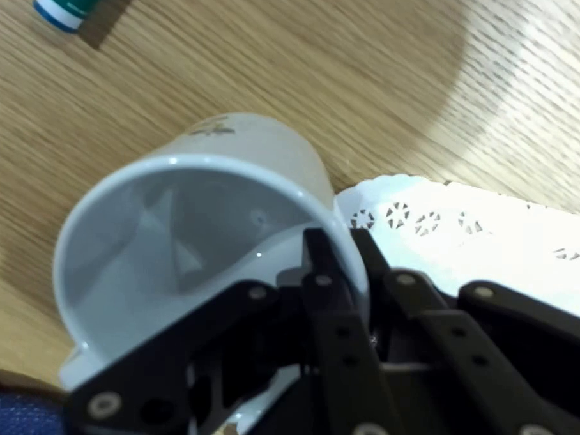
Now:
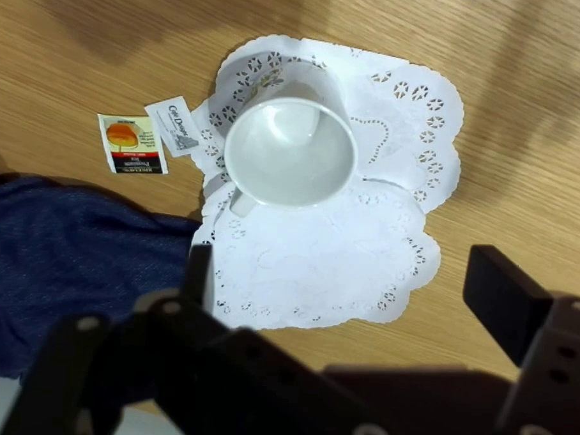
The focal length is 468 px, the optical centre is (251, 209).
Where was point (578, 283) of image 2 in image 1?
out of view
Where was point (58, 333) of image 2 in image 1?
on the gripper
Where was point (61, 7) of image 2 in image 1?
[95, 95]
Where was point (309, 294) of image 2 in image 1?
out of view
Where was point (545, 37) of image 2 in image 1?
out of view
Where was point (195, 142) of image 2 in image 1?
hidden
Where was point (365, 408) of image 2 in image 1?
on the gripper
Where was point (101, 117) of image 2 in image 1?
hidden
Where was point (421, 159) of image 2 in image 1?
out of view
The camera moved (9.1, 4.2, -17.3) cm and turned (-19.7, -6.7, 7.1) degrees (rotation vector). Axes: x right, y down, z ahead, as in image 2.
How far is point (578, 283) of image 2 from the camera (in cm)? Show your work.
Same point in image 1: out of view, so can't triangulate
Estimated depth ≈ 49.6 cm
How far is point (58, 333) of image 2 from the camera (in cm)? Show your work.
Same point in image 1: it moves with the camera, so can't triangulate
Estimated depth ≈ 10.5 cm
